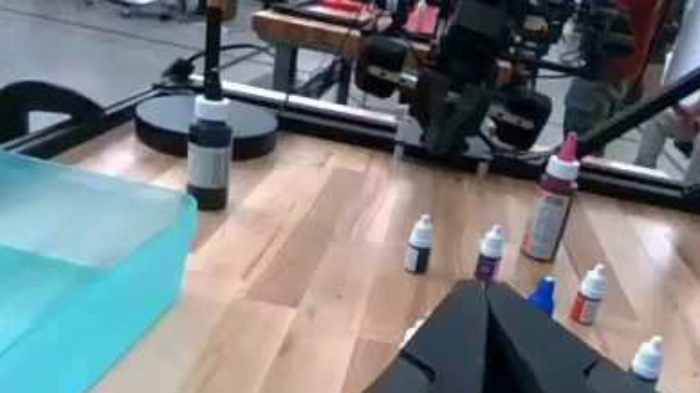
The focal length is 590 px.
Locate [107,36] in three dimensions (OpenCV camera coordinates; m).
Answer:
(-1.440, -0.962, 3.787)

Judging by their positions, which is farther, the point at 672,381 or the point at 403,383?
the point at 672,381

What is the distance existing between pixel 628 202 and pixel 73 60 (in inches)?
127.84

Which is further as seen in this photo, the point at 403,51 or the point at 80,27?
the point at 80,27

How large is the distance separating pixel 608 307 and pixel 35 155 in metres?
0.49

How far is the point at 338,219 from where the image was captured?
488mm

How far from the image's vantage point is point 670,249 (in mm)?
517

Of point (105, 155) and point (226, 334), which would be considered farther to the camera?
point (105, 155)

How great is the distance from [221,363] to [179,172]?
0.833 feet

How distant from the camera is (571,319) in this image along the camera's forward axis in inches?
15.49

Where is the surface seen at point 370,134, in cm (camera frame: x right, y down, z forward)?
(2.6, -7.0, 66.3)

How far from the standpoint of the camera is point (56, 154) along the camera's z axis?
1.840 feet

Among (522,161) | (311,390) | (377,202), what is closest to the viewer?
(311,390)

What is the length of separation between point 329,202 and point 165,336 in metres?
0.21

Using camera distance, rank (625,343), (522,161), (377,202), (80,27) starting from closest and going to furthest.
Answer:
(625,343) < (377,202) < (522,161) < (80,27)

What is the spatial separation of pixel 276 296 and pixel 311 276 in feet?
0.11

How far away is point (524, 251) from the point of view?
479 millimetres

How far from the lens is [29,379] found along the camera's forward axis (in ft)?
0.86

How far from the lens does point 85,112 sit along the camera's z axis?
61.4cm

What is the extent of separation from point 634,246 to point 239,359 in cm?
37.5

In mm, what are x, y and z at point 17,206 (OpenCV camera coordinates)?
(-208, 7, 402)

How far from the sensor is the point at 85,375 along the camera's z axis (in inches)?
11.66

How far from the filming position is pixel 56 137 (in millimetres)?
561
